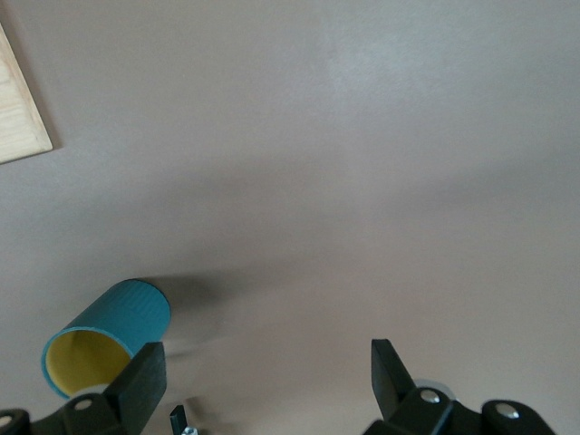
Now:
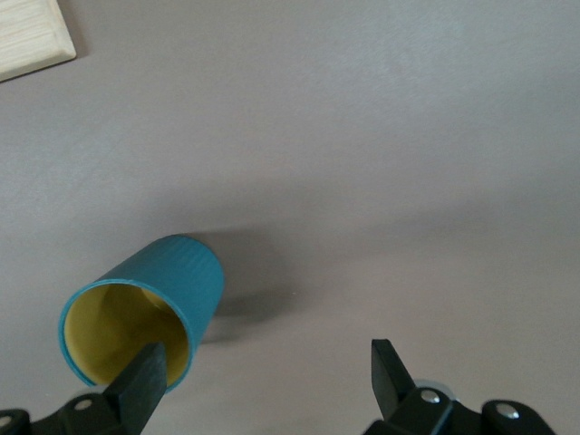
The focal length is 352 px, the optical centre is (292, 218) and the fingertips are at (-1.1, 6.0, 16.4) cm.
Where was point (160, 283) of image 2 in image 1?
[116, 328]
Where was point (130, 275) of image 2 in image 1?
[92, 323]
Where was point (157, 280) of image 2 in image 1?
[113, 326]
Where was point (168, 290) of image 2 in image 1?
[122, 335]
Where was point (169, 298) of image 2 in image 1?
[123, 342]
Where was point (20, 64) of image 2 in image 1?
[9, 158]
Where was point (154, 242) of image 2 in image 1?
[110, 288]
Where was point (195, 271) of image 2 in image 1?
[145, 313]
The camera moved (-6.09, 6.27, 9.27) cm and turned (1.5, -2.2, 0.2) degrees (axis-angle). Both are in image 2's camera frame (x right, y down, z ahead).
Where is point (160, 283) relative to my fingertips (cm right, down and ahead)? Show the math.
In image 1: (116, 328)
Lens distortion: small
Corrected for the turn = (116, 328) rotated by (-1.5, 2.2, -0.2) degrees = (132, 337)
Shift in y = 337 - 283 = 54 px
Pixels from centre = 337 - 218 = 119 px
Depth = (focal length × move down - pixels from centre × move ahead) / shift = (352 × 6.27 - 119 × 9.27) / 54 = (2207.04 - 1103.13) / 54 = 1103.91 / 54 = 20.4 cm
Right of the camera = (x - centre x) × depth / focal length = (160 - 292) × 20.4 / 352 = -7.6 cm
Down from the camera = (y - centre y) × depth / focal length = (283 - 218) × 20.4 / 352 = 3.8 cm
Offset = (right, down, depth) - fingertips = (-7.6, 3.8, 20.4) - (-1.1, 6.0, 16.4) = (-6.5, -2.2, 4.0) cm
Would the fingertips close on that exact spot? no
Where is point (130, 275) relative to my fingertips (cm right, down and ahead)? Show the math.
In image 1: (92, 323)
Lens distortion: small
Corrected for the turn = (92, 323) rotated by (-1.5, 2.2, -0.2) degrees = (108, 331)
Shift in y = 331 - 275 = 56 px
Pixels from centre = 331 - 218 = 113 px
Depth = (focal length × move down - pixels from centre × move ahead) / shift = (352 × 6.27 - 113 × 9.27) / 56 = (2207.04 - 1047.51) / 56 = 1159.53 / 56 = 20.7 cm
Right of the camera = (x - centre x) × depth / focal length = (130 - 292) × 20.7 / 352 = -9.5 cm
Down from the camera = (y - centre y) × depth / focal length = (275 - 218) × 20.7 / 352 = 3.4 cm
Offset = (right, down, depth) - fingertips = (-9.5, 3.4, 20.7) - (-1.1, 6.0, 16.4) = (-8.4, -2.6, 4.3) cm
Would the fingertips close on that exact spot? no
